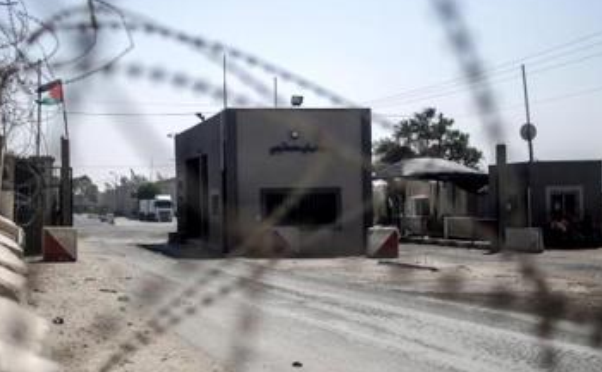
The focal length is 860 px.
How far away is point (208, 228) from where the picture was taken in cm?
3215

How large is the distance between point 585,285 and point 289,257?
1127cm

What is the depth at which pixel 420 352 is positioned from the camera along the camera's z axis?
28.8 feet

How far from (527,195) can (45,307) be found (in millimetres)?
20430

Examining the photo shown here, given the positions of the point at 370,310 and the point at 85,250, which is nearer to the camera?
the point at 370,310

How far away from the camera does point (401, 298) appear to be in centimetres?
1388

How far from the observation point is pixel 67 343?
7731 mm

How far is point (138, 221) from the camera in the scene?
77.6 m

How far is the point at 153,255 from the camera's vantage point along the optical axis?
26001mm

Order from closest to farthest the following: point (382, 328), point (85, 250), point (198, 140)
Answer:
1. point (382, 328)
2. point (85, 250)
3. point (198, 140)

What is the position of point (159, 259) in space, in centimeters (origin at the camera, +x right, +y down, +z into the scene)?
(-400, 206, 2424)

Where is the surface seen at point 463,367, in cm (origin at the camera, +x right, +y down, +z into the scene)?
(146, 163, 797)

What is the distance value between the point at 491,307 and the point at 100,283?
662 centimetres

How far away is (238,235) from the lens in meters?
28.8

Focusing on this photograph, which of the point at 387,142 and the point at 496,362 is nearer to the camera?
the point at 496,362

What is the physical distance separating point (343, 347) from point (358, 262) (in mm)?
13613

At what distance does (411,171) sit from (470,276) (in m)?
12.9

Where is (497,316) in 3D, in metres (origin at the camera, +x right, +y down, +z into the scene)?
(2.56, 1.69, 11.55)

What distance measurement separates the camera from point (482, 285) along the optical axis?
1506cm

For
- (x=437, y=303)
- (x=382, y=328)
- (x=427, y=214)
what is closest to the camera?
(x=382, y=328)

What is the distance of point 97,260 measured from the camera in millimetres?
21814

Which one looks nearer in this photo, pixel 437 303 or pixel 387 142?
pixel 437 303

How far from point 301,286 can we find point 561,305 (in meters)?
14.0
